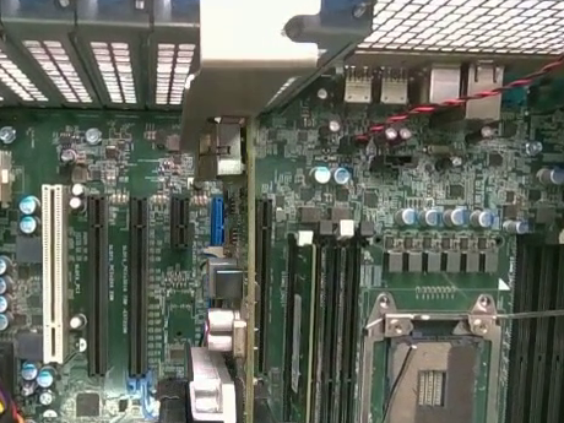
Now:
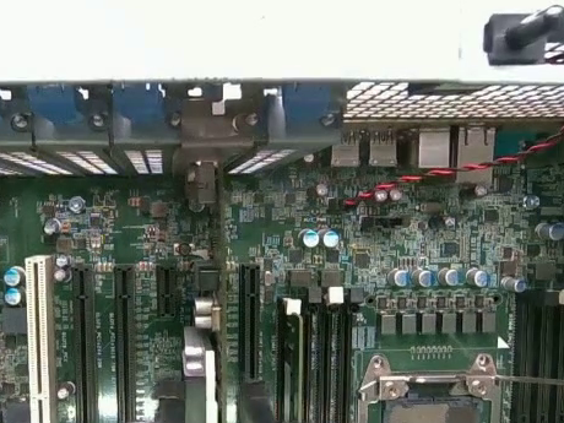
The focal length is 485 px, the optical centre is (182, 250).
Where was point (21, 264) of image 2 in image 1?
[37, 193]
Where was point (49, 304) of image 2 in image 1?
[64, 232]
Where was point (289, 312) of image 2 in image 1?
[301, 243]
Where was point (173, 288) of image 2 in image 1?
[187, 220]
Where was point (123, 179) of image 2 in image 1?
[139, 113]
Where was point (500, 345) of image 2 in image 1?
[501, 286]
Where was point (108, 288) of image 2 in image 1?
[122, 220]
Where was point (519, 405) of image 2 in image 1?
[517, 345]
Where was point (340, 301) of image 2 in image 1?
[350, 234]
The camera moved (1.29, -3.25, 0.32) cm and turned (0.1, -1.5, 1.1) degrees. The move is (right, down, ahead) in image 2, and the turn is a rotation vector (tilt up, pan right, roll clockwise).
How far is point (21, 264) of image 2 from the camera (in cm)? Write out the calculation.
Same point in image 1: (37, 193)
Lens distortion: small
With the camera's turn undone = (37, 193) rotated by (-0.1, 1.5, -1.1) degrees = (50, 197)
Parallax in y = 197 − 264 = -67 px
Pixels from centre = 197 − 250 = -53 px
Depth = (focal length × move down − pixels from centre × move ahead) / parallax = (485 × (-3.25) − (-53) × 0.32) / (-67) = (-1576.25 − (-16.96)) / (-67) = -1559.29 / (-67) = 23.3 cm
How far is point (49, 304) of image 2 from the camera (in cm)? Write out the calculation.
Same point in image 1: (64, 232)
Lens distortion: small
With the camera's turn undone = (64, 232) rotated by (-0.1, 1.5, -1.1) degrees = (77, 235)
Parallax in y = 235 − 304 = -69 px
Pixels from centre = 235 − 250 = -15 px
Depth = (focal length × move down − pixels from centre × move ahead) / parallax = (485 × (-3.25) − (-15) × 0.32) / (-69) = (-1576.25 − (-4.8)) / (-69) = -1571.45 / (-69) = 22.8 cm
